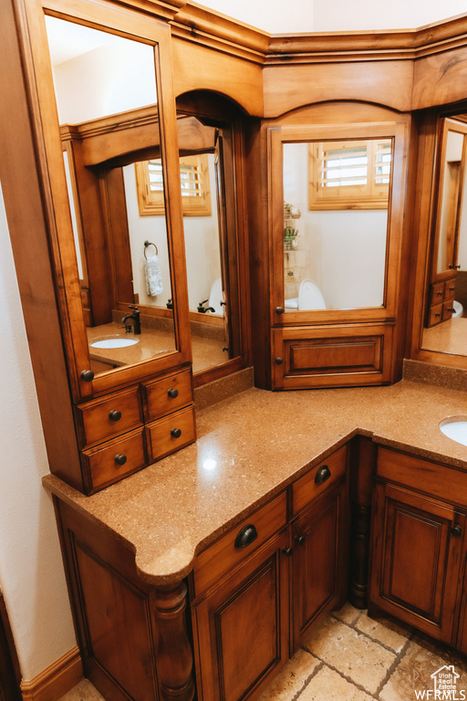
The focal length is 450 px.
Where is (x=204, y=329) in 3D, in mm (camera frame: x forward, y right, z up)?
(1977, -125, 90)

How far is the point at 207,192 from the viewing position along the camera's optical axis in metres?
1.87

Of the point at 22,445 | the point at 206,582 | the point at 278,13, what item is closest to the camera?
the point at 206,582

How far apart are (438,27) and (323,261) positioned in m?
0.94

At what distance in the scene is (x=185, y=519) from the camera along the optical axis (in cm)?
123

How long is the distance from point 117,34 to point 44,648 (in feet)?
6.52

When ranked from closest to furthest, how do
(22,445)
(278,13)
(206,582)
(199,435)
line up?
(206,582) → (22,445) → (199,435) → (278,13)

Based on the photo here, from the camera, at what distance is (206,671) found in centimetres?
128

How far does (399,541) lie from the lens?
1.74m

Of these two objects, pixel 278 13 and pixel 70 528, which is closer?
pixel 70 528

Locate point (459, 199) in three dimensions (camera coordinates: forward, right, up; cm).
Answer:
(196, 98, 65)

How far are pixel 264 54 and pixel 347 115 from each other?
402 millimetres

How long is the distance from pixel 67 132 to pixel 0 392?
30.4 inches

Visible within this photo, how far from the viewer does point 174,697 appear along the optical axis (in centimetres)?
118

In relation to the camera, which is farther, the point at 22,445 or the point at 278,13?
the point at 278,13

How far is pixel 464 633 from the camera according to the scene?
1637 mm

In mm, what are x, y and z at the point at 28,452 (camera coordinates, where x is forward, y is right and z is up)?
(1464, -662, -329)

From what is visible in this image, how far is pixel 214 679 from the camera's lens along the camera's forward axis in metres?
1.32

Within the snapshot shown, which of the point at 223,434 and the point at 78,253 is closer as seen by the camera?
the point at 78,253

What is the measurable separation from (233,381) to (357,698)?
50.0 inches

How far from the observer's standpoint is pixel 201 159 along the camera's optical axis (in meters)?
1.83

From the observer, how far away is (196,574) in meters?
1.19

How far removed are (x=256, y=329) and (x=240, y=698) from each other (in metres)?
1.38
